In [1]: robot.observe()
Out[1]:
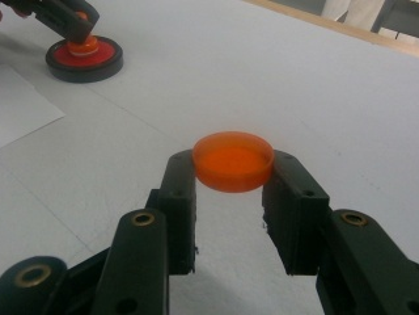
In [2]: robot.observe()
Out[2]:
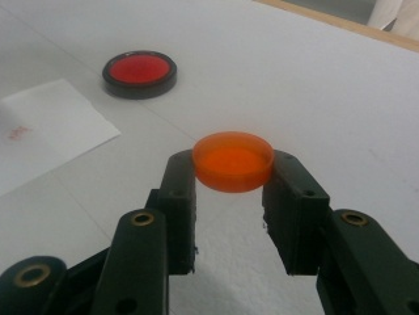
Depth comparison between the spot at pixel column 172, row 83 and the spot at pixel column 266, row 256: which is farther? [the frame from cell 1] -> The spot at pixel column 172, row 83 sits farther back.
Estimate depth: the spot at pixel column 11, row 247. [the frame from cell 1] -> Maybe 14.6 cm.
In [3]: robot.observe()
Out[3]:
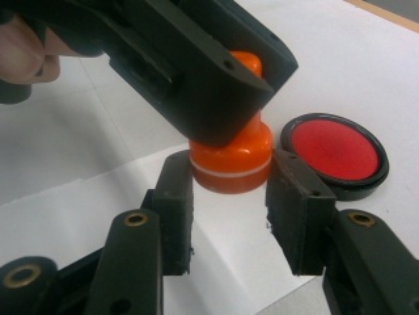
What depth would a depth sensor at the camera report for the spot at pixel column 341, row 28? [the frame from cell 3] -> 34.9 cm, roughly.
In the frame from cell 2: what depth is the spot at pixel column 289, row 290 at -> That's 14.3 cm.
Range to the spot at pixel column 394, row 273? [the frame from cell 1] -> I'd say 5.2 cm.
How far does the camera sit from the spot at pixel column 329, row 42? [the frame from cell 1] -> Its depth is about 34.8 cm.
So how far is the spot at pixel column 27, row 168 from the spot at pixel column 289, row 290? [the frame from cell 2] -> Roughly 18.1 cm.
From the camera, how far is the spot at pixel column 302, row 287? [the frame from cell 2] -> 14.4 cm, roughly.
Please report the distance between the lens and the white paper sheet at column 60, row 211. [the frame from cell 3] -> Estimated at 15.3 cm.
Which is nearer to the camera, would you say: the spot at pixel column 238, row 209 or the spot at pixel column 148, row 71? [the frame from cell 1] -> The nearer one is the spot at pixel column 238, row 209.
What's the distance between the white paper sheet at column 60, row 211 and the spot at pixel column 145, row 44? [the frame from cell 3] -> That's roughly 12.0 cm.
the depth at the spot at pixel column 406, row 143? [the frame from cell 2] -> It's about 22.3 cm away.
